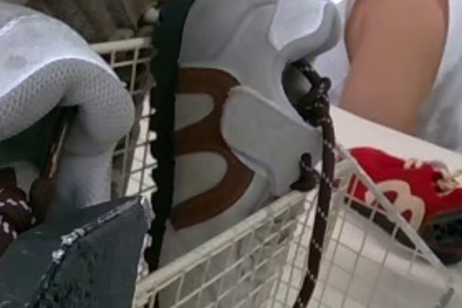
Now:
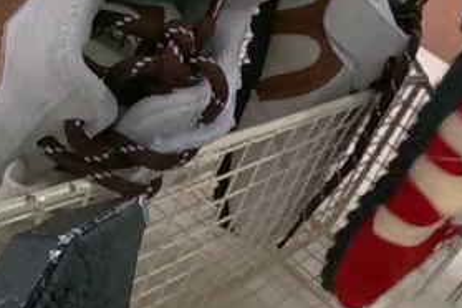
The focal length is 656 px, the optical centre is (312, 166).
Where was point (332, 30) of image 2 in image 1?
[233, 140]
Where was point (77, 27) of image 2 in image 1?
out of view
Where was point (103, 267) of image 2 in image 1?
on the gripper
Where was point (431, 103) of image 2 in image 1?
moved
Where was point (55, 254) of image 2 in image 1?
on the gripper
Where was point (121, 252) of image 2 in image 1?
on the gripper
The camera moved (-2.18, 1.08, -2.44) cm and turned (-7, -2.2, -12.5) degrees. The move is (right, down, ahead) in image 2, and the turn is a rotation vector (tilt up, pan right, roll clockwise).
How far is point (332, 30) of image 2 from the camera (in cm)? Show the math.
Match in image 1: (233, 140)
Lens distortion: small
With the camera's turn undone = (233, 140) rotated by (7, 2.2, 12.5) degrees = (274, 46)
Shift in x = 274 - 332 = -58 px
Pixels from centre = 274 - 312 = -38 px
Depth = (focal length × move right - pixels from centre × move ahead) / shift = (656 × (-2.18) - (-38) × (-2.44)) / (-58) = (-1430.08 - 92.72) / (-58) = -1522.8 / (-58) = 26.3 cm
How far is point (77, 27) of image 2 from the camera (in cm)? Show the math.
Match in image 1: out of view, so can't triangulate
Estimated depth ≈ 14.6 cm
